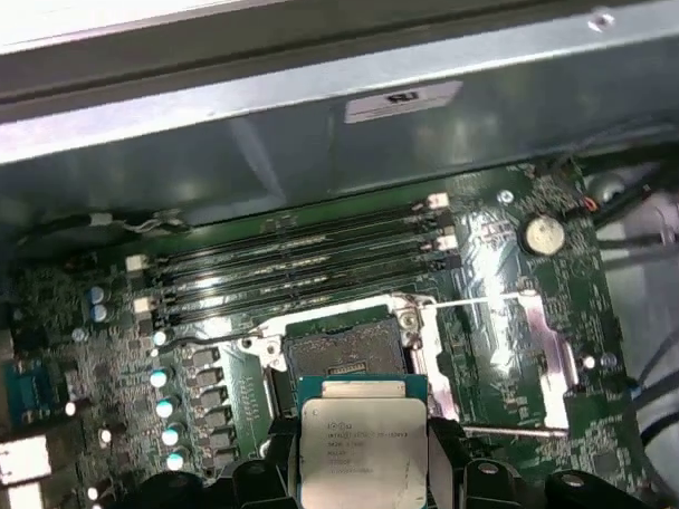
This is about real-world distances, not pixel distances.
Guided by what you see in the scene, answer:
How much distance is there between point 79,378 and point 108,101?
192 millimetres

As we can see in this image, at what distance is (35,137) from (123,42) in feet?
0.076

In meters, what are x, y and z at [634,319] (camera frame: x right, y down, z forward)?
(0.165, 0.037, 0.245)

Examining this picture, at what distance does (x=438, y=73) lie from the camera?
0.082 m

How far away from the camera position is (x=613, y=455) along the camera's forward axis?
0.227 meters

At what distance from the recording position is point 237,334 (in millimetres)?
222

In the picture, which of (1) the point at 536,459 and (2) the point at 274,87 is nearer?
(2) the point at 274,87

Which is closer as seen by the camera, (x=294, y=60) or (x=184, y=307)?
(x=294, y=60)

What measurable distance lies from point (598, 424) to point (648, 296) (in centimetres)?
7.8

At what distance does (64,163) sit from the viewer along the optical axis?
0.281 feet

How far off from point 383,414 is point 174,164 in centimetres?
10.4

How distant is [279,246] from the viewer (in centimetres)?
22.7

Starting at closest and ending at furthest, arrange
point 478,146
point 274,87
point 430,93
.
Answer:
point 274,87
point 430,93
point 478,146

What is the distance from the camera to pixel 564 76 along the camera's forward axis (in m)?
0.104

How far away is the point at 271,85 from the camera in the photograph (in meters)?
0.080

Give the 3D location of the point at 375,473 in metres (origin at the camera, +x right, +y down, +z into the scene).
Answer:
(0.012, 0.075, 0.148)

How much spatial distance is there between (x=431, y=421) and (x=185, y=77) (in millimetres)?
127

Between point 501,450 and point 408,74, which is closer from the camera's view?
point 408,74

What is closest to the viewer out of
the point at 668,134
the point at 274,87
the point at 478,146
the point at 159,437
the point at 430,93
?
the point at 274,87

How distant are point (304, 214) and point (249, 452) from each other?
125 mm

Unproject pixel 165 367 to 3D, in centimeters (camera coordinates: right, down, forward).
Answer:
(-8.8, 5.7, 22.1)

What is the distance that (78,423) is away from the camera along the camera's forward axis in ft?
0.709

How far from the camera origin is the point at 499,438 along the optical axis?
0.225 m
